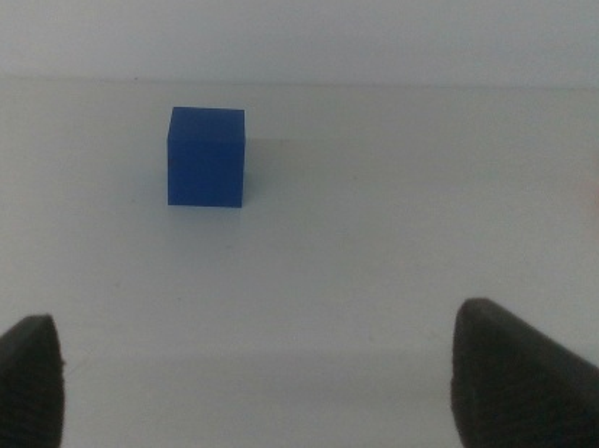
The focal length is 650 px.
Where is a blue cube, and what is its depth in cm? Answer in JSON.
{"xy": [206, 145], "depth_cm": 41.0}
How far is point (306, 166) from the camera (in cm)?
49.5
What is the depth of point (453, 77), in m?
0.633
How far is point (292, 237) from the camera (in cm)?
41.6
